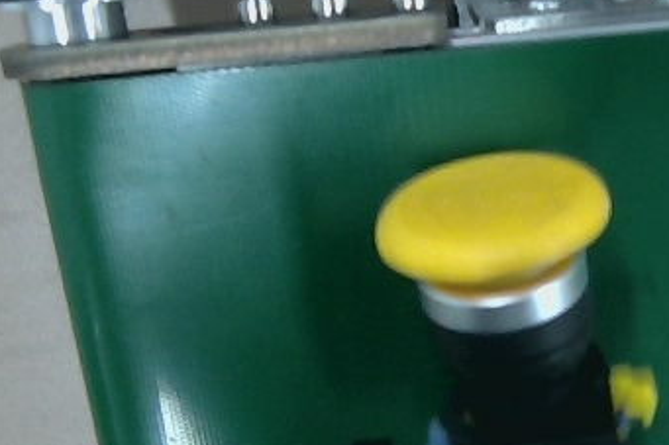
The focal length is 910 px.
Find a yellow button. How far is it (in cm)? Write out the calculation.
Location: (479, 224)
Opposite edges: (377, 239), (608, 204)
Apparent size = √((608 − 377)² + (239 − 204)²) = 234 px
Actual size ≈ 4.2 cm
Depth = focal length × actual size / apparent size = 910 × 4.2 / 234 = 16.3 cm
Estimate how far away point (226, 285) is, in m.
0.174
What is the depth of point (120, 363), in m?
0.178
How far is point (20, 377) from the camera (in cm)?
25.4
